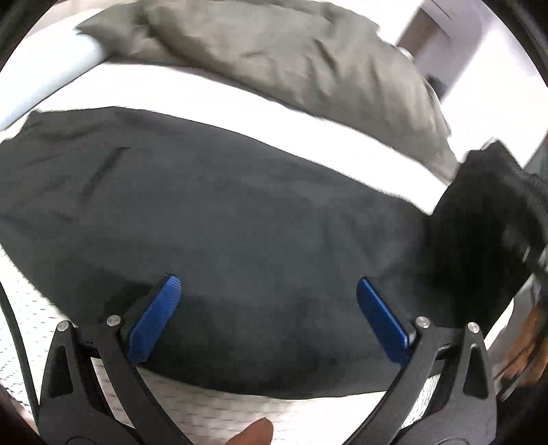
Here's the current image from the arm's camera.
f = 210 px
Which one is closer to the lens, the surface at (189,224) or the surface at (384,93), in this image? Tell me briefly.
The closer one is the surface at (189,224).
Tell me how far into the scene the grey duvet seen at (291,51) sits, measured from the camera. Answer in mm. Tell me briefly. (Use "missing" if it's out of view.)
That's 430 mm.
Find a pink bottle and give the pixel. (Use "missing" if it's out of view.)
missing
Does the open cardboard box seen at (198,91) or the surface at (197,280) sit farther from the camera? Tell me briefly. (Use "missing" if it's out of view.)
missing
